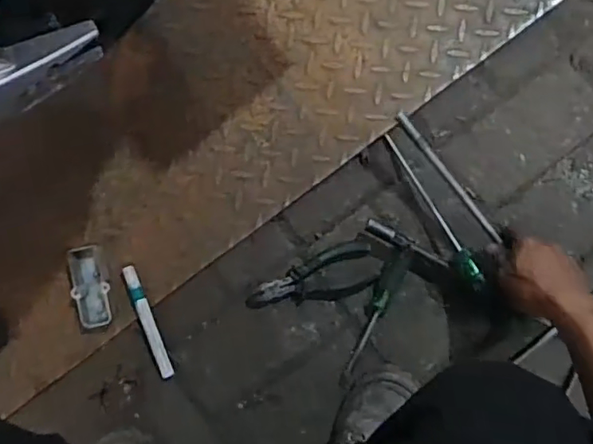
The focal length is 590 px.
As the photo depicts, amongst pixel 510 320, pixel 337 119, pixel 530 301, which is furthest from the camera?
pixel 337 119

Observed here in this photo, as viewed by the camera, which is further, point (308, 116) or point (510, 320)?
point (308, 116)

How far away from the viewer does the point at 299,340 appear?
0.714 metres

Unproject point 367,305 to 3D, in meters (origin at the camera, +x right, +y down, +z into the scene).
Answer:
(0.087, 0.103, 0.714)

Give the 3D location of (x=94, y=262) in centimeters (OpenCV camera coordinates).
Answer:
(-25.1, 5.0, 72.8)

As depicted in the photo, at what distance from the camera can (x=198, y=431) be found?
709mm

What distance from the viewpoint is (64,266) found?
2.417 ft

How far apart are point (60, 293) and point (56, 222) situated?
107 mm

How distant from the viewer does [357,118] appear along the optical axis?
28.88 inches

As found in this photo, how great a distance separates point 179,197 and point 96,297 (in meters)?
0.159

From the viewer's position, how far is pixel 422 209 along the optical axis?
71.9cm

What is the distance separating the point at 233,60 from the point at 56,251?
34.2 cm

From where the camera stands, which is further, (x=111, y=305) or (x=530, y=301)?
(x=111, y=305)

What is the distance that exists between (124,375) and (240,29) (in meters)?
0.461

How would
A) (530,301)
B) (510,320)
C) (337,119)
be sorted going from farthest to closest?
1. (337,119)
2. (510,320)
3. (530,301)

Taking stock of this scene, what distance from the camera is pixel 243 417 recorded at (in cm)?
70.9

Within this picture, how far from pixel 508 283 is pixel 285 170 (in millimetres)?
295

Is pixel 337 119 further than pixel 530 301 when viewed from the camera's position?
Yes

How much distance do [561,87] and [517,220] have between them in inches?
7.23

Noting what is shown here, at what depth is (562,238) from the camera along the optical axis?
717 millimetres

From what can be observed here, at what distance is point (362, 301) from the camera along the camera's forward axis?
716 mm

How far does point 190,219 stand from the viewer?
0.732 meters

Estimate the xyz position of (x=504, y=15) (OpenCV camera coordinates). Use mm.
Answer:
(264, -262, 741)
